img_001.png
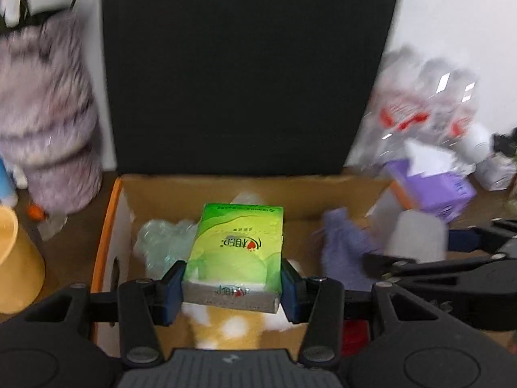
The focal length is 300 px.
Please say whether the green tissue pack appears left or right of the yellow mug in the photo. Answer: right
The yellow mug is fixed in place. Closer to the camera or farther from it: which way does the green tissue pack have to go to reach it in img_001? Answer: farther
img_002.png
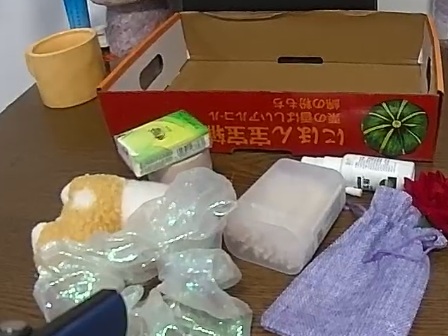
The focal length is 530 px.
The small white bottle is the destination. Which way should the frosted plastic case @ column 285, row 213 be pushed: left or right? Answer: right
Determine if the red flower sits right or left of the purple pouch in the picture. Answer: right
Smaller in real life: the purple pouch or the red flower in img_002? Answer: red flower
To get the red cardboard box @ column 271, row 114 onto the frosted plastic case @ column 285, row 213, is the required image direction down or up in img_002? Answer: down
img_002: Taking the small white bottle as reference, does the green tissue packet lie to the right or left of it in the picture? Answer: left
